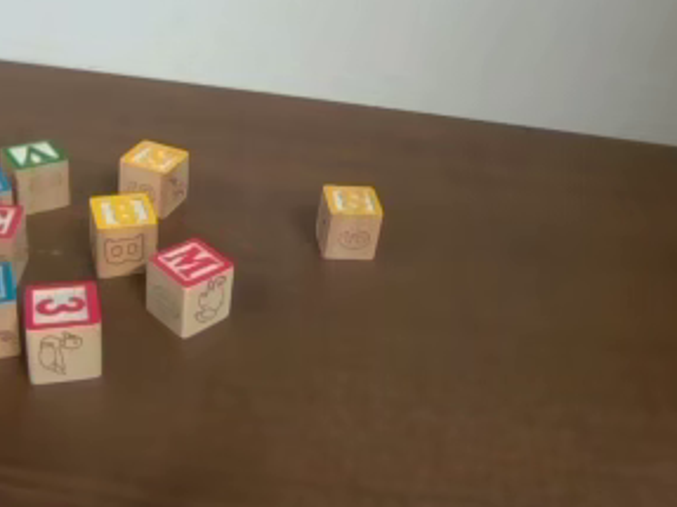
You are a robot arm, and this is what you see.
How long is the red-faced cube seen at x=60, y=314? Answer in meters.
Roughly 0.04 m.

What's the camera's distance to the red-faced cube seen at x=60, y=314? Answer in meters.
Looks like 0.32 m.

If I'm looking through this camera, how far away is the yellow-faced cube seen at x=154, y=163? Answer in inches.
That's 17 in.

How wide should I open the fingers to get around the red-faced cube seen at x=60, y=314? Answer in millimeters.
Best guess: 29 mm.

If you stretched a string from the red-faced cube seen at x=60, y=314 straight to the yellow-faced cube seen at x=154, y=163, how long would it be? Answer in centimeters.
Somewhere around 14 cm.

